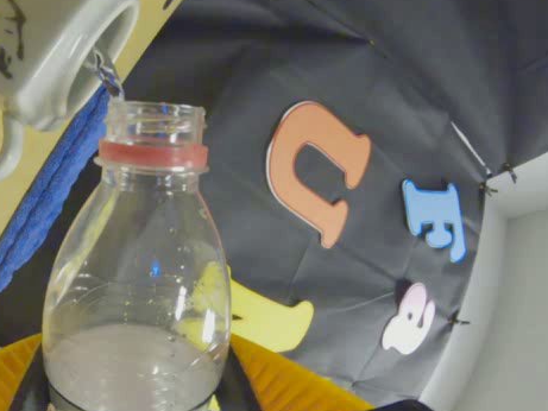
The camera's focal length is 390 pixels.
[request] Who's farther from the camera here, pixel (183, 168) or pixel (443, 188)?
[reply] pixel (443, 188)
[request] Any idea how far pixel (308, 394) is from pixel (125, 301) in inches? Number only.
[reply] 2.5
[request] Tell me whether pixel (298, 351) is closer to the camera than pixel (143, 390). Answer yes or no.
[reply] No
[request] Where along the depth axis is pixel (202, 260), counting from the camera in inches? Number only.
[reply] 4.2
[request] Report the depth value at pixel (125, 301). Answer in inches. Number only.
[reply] 3.7
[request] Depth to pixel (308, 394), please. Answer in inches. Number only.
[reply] 4.0
